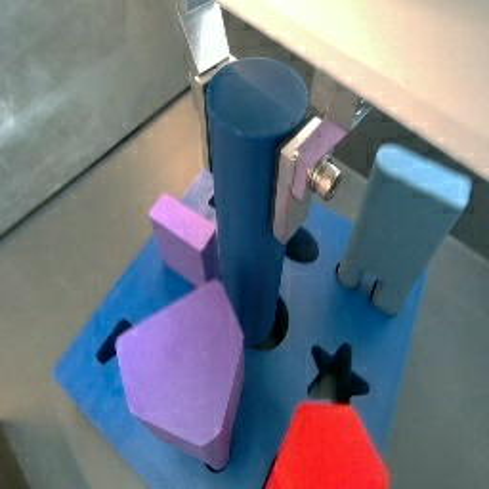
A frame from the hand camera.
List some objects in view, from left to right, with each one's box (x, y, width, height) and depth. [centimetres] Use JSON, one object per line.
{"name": "blue board with holes", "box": [53, 172, 371, 317], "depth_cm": 24.6}
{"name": "purple block", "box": [117, 281, 127, 189], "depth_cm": 12.6}
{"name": "purple block", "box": [149, 195, 71, 92], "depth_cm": 21.9}
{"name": "red block", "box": [266, 403, 124, 86], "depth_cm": 11.0}
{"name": "light blue block", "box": [338, 145, 134, 170], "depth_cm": 17.8}

